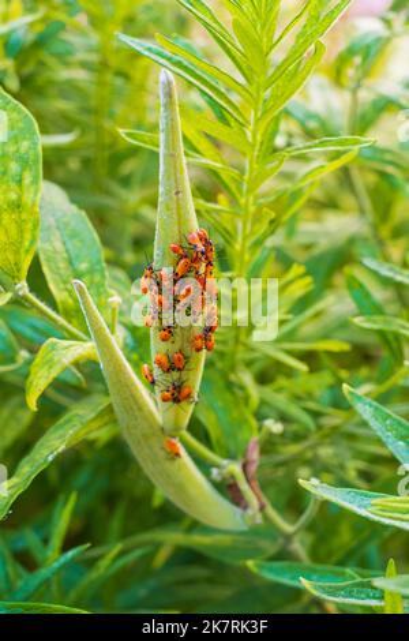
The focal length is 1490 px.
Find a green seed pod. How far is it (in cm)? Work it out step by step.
Pixel: (168, 235)
Endpoints: (171, 74), (176, 434)
Size in pixels = √((176 - 171)² + (434 - 74)²) = 360 px
Physical size ≈ 9.8 cm
Depth = focal length × physical size / size in pixels = 1490 × 9.8 / 360 = 40.6 cm
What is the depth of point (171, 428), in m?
0.446
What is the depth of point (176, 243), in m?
0.408
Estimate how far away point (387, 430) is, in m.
0.445
